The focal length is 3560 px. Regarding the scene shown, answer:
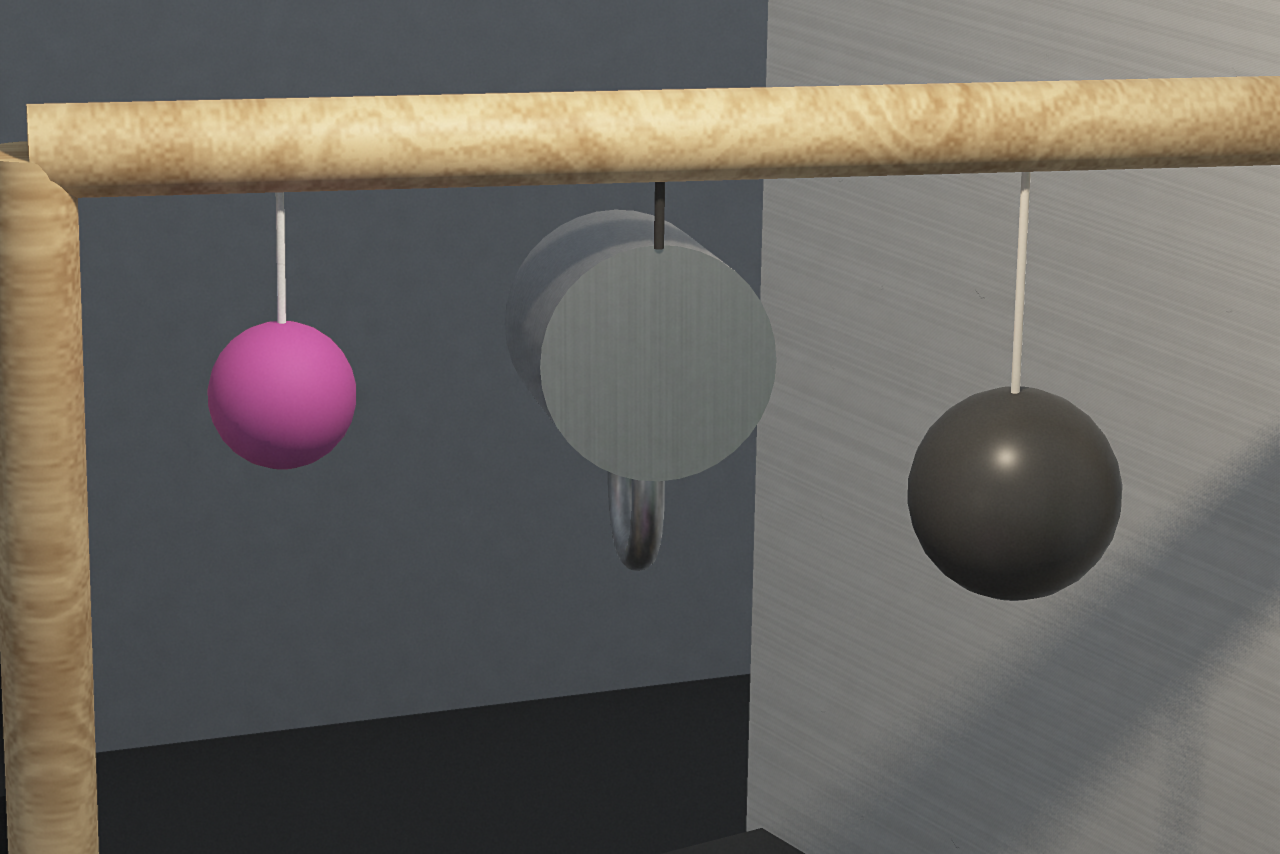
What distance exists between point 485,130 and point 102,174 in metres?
0.108

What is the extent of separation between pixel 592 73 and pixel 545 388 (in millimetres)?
2795

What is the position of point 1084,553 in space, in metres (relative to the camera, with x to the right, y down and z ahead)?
(0.133, 0.038, 1.062)

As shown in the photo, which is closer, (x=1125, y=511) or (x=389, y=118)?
(x=389, y=118)

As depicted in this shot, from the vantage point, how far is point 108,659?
12.493 feet

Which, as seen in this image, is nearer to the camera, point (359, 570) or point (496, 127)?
point (496, 127)

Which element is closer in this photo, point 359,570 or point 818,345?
point 818,345

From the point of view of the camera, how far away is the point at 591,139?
1.011 m

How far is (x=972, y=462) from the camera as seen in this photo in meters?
1.055

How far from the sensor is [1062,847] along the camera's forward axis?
1.418 m

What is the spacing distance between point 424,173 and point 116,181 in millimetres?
86

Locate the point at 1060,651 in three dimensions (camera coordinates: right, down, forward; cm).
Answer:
(16.5, 8.8, 140.1)

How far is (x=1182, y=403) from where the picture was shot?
51.87 inches

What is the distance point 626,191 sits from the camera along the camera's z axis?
3863mm

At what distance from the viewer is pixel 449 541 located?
3908 millimetres

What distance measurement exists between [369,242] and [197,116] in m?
2.790

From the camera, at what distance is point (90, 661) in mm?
1039

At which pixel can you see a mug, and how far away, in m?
(639,359), 1.043 m
